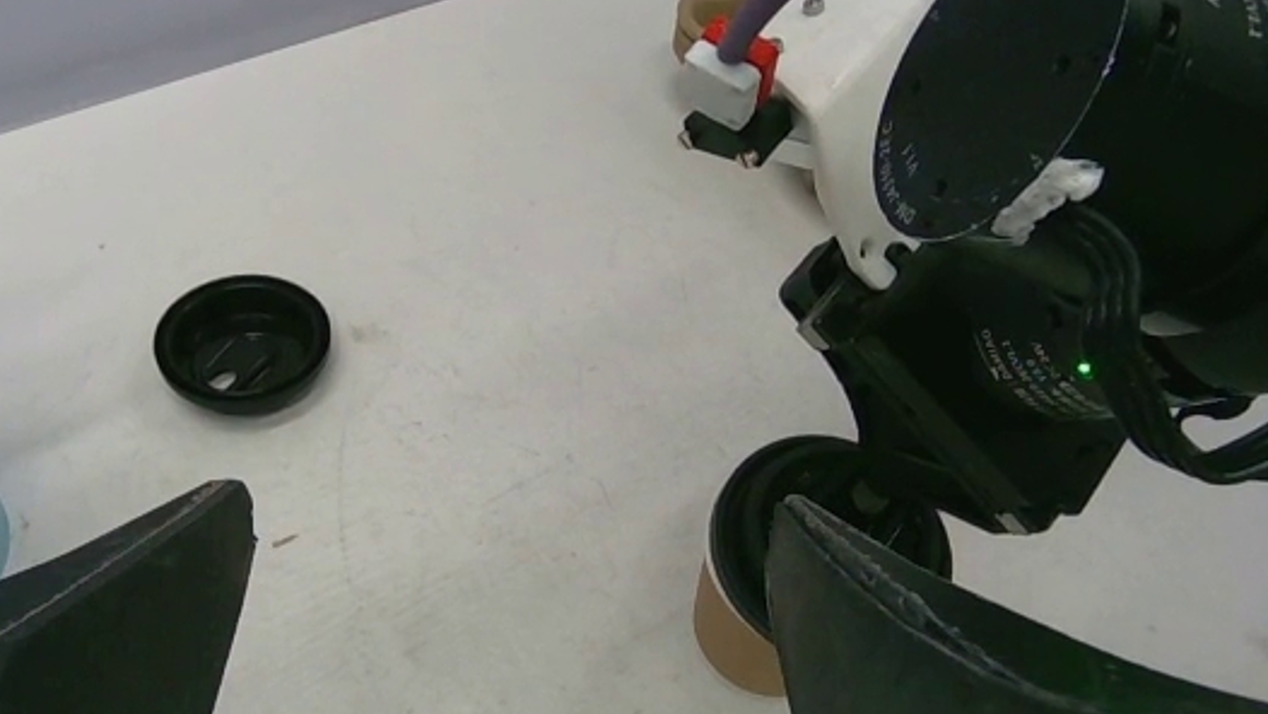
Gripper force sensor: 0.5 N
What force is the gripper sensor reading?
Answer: The gripper force sensor reads 0.5 N.
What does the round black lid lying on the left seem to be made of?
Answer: It seems to be made of plastic.
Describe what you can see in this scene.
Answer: A white surface holds a round black lid on the left and a brown cup with a black lid near the bottom right. A black and white robot arm reaches in from the right, with cables and a small green light on it. Two dark gripper fingers show at the bottom of the view.
For a two-finger grasp, how wide is the loose black lid @ column 247, row 346? A rough figure will do.
Answer: about 9 centimetres
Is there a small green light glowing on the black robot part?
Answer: Yes, there is.
